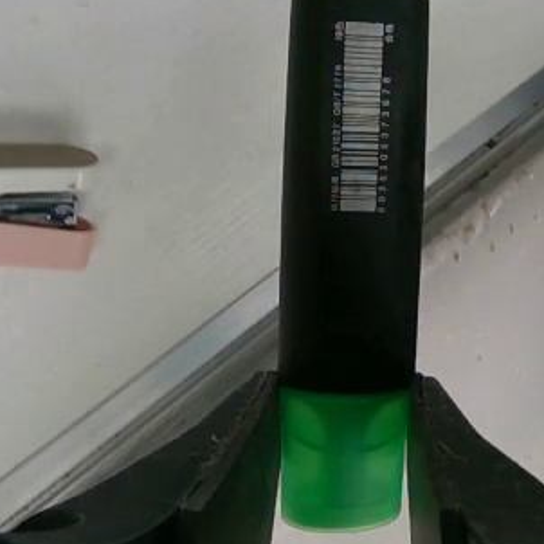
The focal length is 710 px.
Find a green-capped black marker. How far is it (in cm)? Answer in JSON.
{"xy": [357, 78], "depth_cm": 12.0}
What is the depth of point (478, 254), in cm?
43.1
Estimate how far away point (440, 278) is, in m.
0.419
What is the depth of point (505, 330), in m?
0.491
